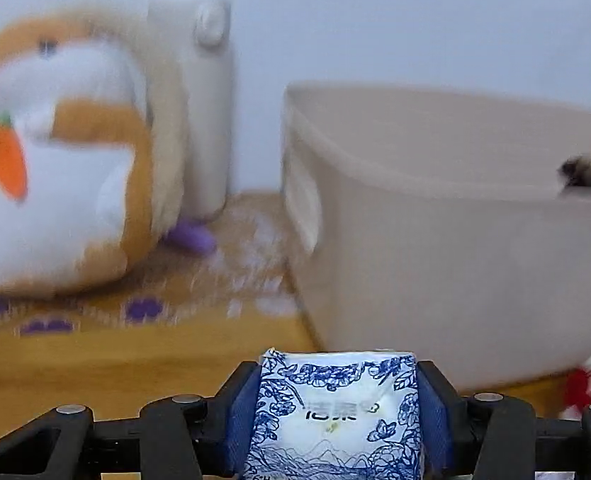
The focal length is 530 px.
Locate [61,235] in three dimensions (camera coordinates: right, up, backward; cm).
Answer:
(-12.7, 0.3, -26.6)

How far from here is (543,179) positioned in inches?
16.66

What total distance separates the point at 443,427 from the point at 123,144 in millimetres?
239

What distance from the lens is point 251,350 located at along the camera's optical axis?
0.287 metres

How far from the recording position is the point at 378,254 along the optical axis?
0.205 m

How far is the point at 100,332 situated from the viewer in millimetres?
289

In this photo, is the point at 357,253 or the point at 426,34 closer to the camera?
the point at 357,253

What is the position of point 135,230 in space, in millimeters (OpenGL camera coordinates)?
(-89, 5, -284)

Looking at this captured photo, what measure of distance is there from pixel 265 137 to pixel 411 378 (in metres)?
0.372

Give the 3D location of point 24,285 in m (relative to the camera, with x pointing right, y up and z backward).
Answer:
(-0.159, -0.026, -0.280)

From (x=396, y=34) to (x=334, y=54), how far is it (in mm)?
61

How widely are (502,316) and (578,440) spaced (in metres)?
0.143

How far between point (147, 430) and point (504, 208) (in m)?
0.152

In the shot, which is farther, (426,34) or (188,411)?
(426,34)

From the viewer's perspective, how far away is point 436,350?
22.8 centimetres

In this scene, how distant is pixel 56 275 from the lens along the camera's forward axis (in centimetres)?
27.7

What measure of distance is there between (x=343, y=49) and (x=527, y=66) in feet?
0.673

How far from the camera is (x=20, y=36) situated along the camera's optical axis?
0.263 meters

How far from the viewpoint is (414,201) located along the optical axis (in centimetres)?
18.7

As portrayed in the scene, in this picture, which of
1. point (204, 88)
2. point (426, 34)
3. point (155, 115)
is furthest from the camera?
point (426, 34)

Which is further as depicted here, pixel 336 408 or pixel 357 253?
pixel 357 253

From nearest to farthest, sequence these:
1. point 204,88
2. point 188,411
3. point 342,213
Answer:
point 188,411
point 342,213
point 204,88

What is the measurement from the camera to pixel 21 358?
0.859 feet
